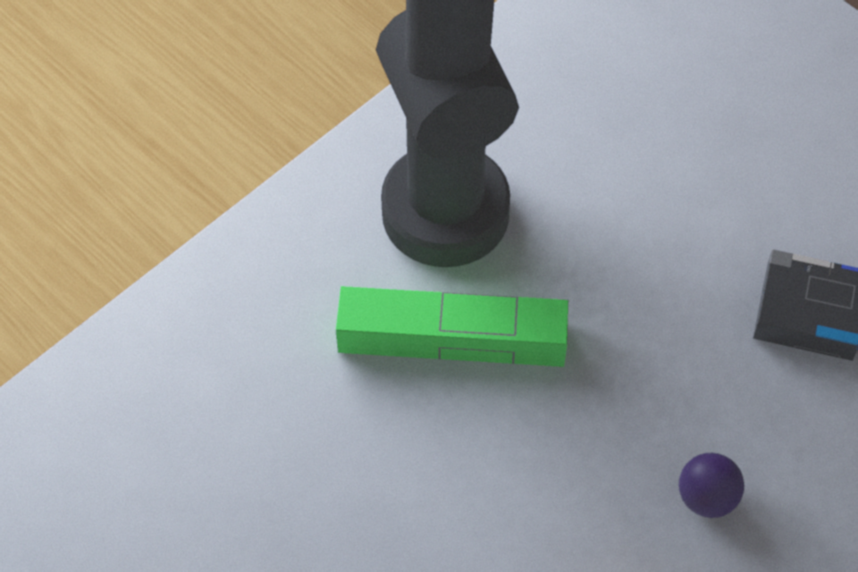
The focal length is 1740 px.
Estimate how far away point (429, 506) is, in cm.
135.9
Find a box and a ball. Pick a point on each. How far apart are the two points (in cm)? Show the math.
Box: at (452, 326), depth ~ 139.7 cm
Ball: at (711, 484), depth ~ 131.5 cm
Difference across the image ~ 22.7 cm
Depth difference = 139.7 - 131.5 = 8.2 cm
Distance = sqrt(difference across the image**2 + depth difference**2) = sqrt(22.7**2 + 8.2**2) = 24.1 cm
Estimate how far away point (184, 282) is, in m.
1.464
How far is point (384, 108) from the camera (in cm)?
155.7
